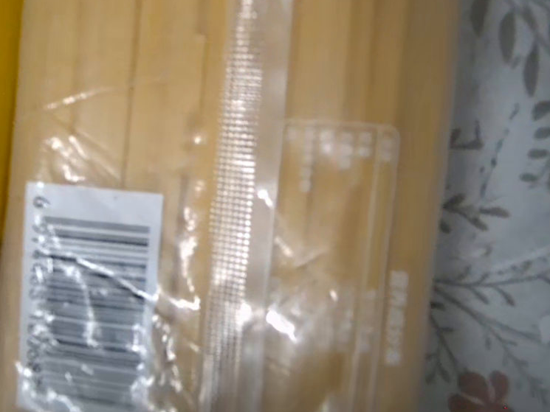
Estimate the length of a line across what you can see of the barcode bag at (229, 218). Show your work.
Actual size ≈ 7.2 cm
Opposite edges: (8, 199), (435, 236)
Size in the image = √((435 - 8)² + (236 - 199)²) = 429 px
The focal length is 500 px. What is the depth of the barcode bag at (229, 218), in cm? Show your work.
Depth = focal length × actual size / size in the image = 500 × 7.2 / 429 = 8.4 cm
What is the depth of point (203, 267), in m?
0.080
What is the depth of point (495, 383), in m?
0.103
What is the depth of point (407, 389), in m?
0.078
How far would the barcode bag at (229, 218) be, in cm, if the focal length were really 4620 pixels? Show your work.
Depth = focal length × actual size / size in the image = 4620 × 7.2 / 429 = 77.5 cm
